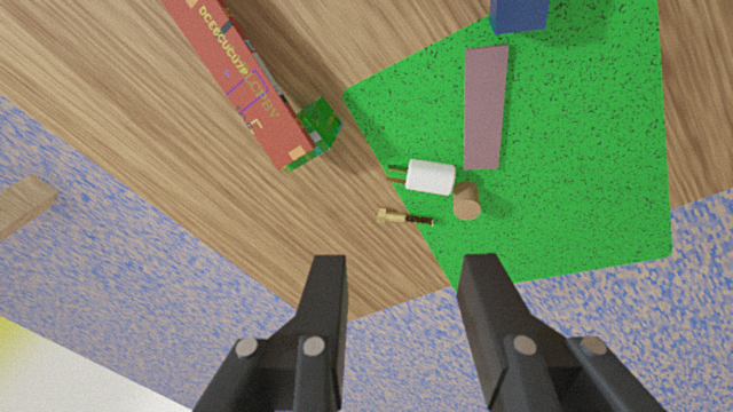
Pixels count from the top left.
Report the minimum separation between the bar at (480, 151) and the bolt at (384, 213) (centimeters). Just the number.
6.3
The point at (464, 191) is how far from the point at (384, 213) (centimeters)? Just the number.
8.4
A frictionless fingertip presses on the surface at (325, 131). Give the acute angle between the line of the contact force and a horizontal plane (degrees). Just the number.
0
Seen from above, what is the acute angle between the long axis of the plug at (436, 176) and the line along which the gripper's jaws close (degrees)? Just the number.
5
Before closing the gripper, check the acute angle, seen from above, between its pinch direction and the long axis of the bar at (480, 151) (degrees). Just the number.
82
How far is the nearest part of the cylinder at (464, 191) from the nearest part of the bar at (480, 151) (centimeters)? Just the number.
1.6
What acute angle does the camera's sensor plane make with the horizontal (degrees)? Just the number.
41
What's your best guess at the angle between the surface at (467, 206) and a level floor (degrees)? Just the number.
2
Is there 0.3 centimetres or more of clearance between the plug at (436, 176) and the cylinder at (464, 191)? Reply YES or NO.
YES
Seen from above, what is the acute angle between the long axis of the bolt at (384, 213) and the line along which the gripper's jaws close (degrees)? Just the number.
2
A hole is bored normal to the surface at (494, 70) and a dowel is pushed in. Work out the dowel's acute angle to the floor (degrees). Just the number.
90
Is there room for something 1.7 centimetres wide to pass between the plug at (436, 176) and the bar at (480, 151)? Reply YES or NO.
NO
